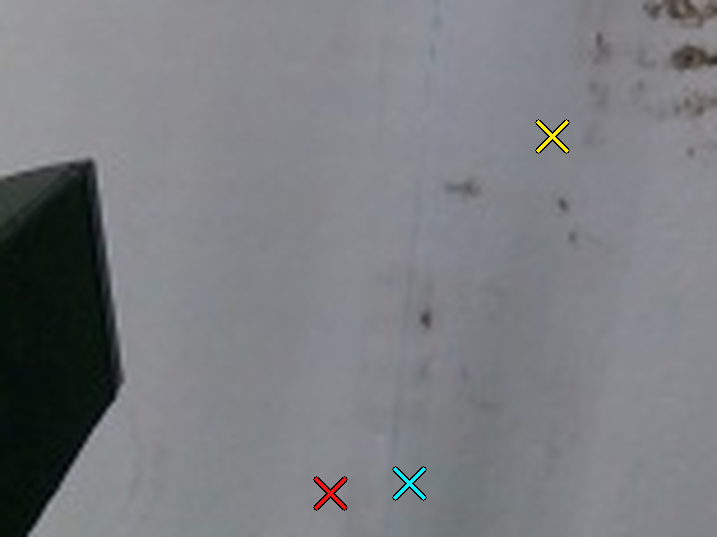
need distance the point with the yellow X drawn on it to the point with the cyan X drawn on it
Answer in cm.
8.8 centimetres
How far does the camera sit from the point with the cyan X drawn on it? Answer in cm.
24.1 centimetres
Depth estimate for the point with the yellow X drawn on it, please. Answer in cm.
22.5 centimetres
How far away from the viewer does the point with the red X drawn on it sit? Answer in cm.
24.5 centimetres
